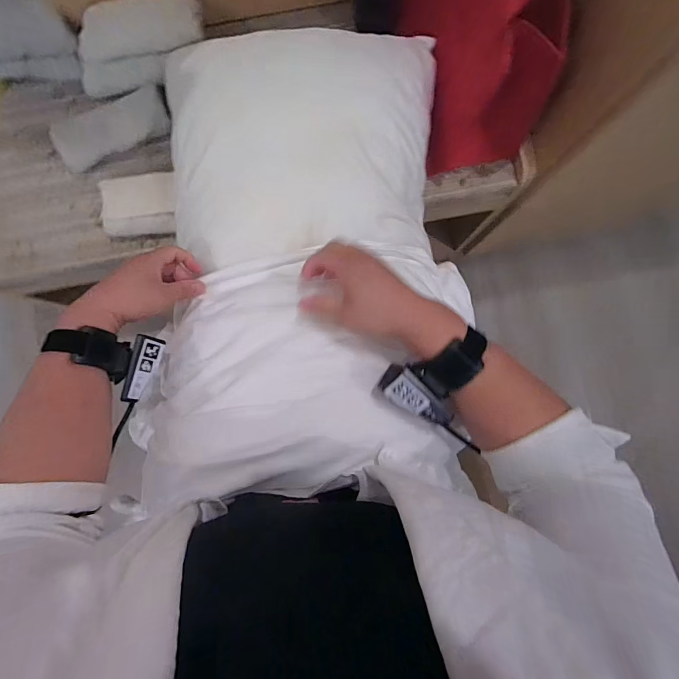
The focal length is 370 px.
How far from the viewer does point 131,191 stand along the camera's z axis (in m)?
0.613

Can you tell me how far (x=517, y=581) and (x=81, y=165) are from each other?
2.657 feet

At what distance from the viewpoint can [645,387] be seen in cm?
130.7

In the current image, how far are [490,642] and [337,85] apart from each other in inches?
22.66

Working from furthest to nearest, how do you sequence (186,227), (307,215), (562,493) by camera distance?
(186,227) → (307,215) → (562,493)

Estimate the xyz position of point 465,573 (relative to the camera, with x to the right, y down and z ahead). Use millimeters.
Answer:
(72, 133, 210)

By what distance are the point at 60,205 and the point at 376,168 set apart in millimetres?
565

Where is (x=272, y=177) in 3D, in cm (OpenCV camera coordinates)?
(-8.4, -20.2, 46.1)

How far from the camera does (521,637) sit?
0.181m

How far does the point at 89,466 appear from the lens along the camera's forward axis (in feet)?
1.093

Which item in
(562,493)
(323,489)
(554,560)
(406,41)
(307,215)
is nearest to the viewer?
(554,560)

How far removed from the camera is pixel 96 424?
346mm

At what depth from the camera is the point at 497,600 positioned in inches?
7.77

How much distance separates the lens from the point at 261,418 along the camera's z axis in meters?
0.380

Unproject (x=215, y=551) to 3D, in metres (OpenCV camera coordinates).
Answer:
(-0.108, 0.185, 0.322)

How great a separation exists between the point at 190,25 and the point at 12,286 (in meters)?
0.540

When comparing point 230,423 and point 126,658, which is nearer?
point 126,658

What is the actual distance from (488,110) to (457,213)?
225 millimetres

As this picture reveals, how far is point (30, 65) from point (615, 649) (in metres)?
1.006

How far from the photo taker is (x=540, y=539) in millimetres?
233

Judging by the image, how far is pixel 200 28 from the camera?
623mm

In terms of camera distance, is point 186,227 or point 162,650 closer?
point 162,650

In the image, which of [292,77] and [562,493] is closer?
[562,493]
